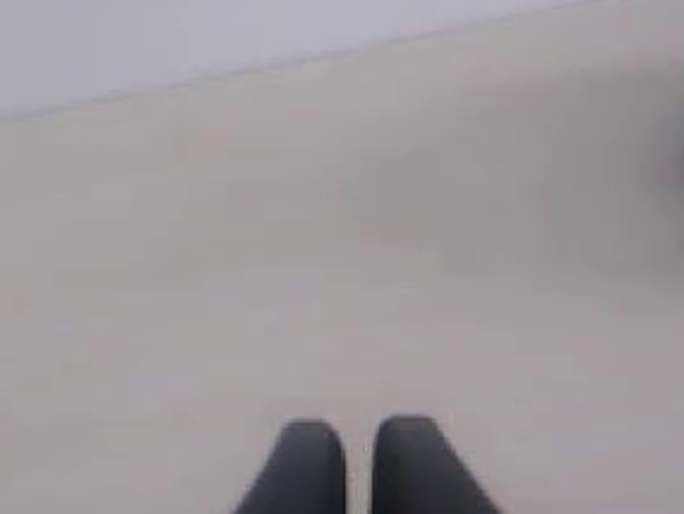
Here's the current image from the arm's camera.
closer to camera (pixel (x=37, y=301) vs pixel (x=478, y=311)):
pixel (x=478, y=311)
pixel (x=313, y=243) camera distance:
512 mm
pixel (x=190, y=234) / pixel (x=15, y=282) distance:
81 mm
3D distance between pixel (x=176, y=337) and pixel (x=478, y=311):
122 mm
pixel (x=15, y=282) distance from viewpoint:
537 mm
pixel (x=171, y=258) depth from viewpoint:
525 mm
